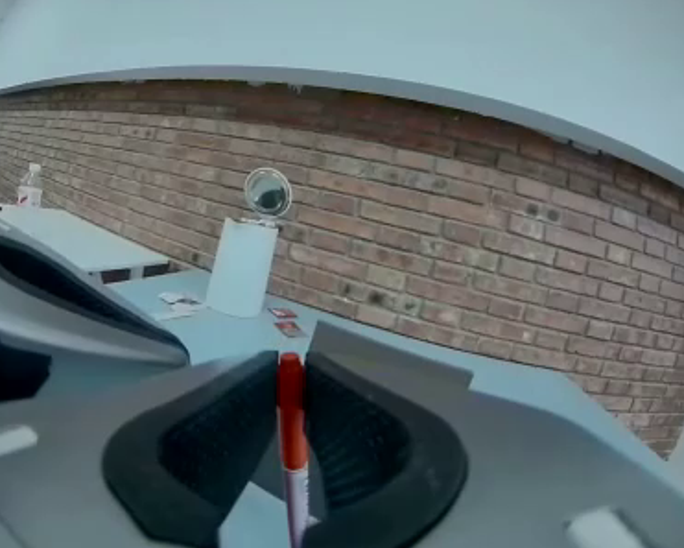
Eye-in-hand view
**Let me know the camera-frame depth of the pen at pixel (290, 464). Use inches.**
4.9 inches

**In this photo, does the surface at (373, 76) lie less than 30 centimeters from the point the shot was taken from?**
no

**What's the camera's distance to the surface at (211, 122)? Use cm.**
78.6 centimeters

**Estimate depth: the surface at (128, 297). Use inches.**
18.8 inches

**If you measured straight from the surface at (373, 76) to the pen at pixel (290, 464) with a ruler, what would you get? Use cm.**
76.1 centimeters

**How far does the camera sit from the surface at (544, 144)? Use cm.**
68.7 centimeters

